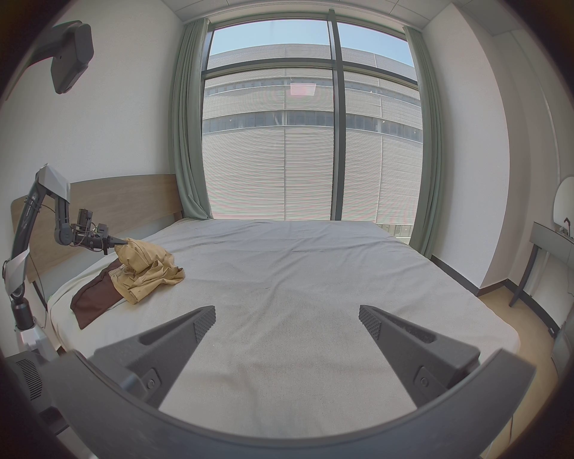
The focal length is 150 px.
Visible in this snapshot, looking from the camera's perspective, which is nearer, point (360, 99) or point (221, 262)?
point (221, 262)

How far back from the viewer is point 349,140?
127.2cm

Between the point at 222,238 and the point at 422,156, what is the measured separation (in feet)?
6.825

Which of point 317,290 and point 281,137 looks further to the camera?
point 281,137

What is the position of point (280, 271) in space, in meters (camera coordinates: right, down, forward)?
(-0.025, 0.175, 0.632)

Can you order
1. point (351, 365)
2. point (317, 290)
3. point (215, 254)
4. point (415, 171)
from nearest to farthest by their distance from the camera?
point (351, 365)
point (317, 290)
point (215, 254)
point (415, 171)

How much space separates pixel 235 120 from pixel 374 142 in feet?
4.544

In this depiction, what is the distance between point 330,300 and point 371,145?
1.483m

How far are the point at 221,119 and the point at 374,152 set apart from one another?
155.5cm

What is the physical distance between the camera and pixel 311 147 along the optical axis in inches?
55.24

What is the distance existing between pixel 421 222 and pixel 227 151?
2.121m

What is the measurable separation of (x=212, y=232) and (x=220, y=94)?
4.713ft

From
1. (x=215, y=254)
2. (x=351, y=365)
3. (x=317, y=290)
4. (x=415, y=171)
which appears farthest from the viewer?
(x=415, y=171)

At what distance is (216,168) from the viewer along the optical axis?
1435 mm

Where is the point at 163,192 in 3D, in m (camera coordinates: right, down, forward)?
(-1.153, -0.347, 1.191)

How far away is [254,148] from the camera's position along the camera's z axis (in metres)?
1.395

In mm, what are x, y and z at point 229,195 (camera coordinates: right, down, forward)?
(-584, -348, 1518)

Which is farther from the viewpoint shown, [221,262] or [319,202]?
[319,202]

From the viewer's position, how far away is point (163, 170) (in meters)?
1.241

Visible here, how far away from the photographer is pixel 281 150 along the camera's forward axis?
140.8cm

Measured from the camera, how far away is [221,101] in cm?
123.9

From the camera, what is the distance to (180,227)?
1183 mm

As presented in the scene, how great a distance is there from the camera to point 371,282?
0.533m
